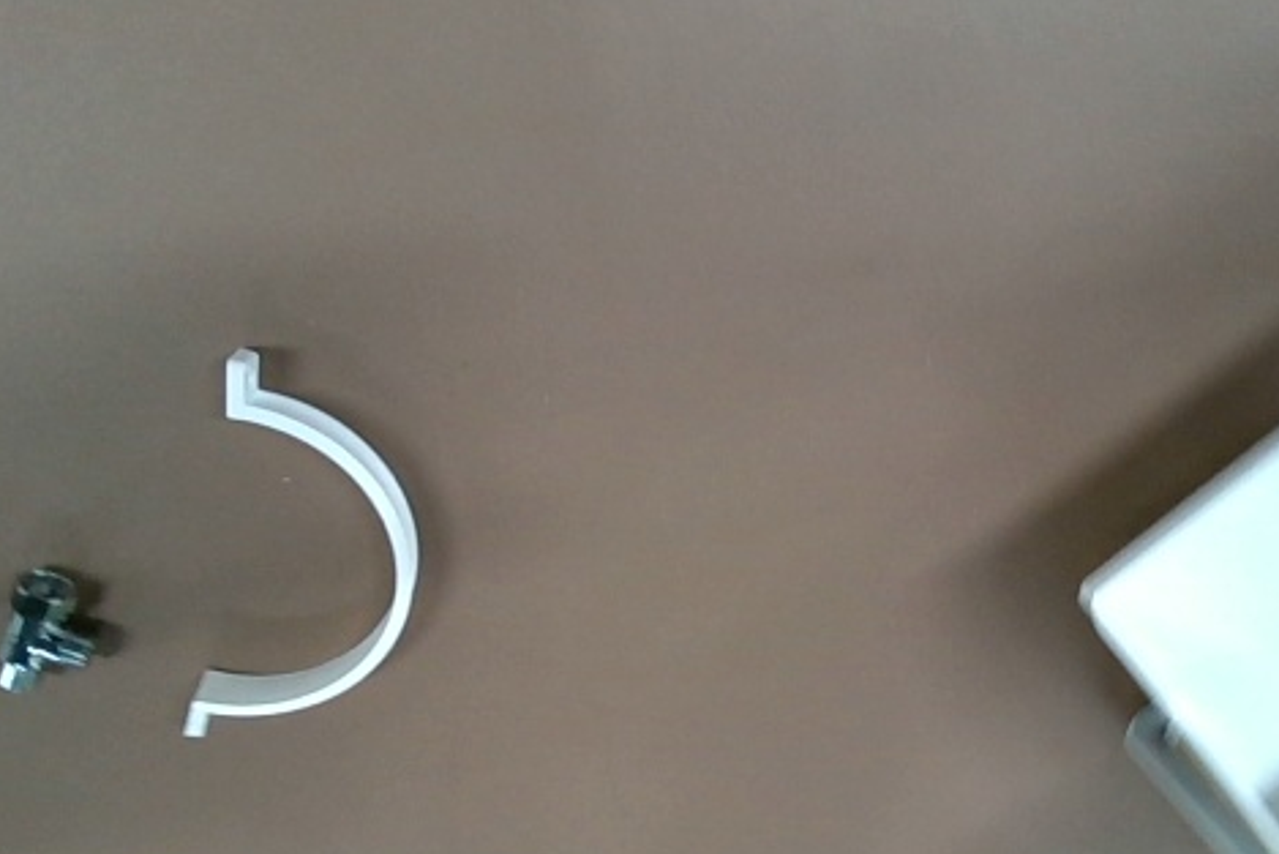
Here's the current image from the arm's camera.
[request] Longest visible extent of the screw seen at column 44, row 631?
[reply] 0.050 m
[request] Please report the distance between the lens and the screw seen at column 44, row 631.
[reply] 0.485 m
